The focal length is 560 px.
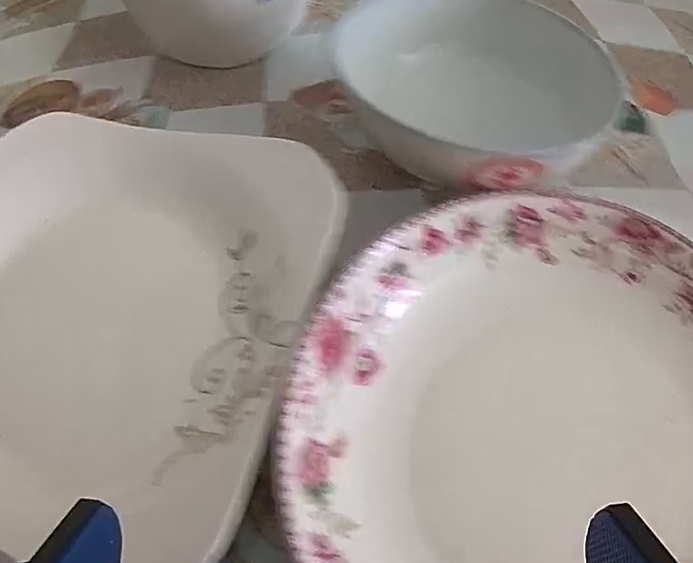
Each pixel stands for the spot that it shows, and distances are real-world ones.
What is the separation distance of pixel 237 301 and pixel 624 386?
0.14 m

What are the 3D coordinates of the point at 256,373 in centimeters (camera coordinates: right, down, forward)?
(-2.7, 2.8, 16.6)

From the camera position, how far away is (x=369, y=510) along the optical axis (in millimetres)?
153

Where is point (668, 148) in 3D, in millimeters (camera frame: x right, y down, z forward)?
(164, -72, 249)

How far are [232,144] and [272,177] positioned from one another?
0.080ft

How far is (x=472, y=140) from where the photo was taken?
0.23 meters

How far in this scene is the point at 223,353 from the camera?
18.2cm

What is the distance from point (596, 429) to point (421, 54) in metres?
0.17

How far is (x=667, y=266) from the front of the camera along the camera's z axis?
0.18m

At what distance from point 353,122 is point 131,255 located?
11.6cm

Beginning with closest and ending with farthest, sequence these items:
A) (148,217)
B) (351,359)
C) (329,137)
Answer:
1. (351,359)
2. (148,217)
3. (329,137)

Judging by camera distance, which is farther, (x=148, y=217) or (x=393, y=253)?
(x=148, y=217)

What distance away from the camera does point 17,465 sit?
160mm

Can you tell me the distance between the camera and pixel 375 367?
177mm

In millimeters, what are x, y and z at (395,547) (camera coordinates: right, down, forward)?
(14, 77, 148)

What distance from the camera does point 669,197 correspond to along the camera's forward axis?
23.1 cm

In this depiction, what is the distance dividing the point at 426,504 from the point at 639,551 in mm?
85

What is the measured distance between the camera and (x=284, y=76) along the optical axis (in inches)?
10.75

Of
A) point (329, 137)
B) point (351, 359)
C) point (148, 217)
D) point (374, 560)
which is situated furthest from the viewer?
point (329, 137)

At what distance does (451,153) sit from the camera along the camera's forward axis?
0.562 feet

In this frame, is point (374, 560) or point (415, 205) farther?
point (415, 205)

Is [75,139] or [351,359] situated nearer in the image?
[351,359]

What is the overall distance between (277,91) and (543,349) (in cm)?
17.6
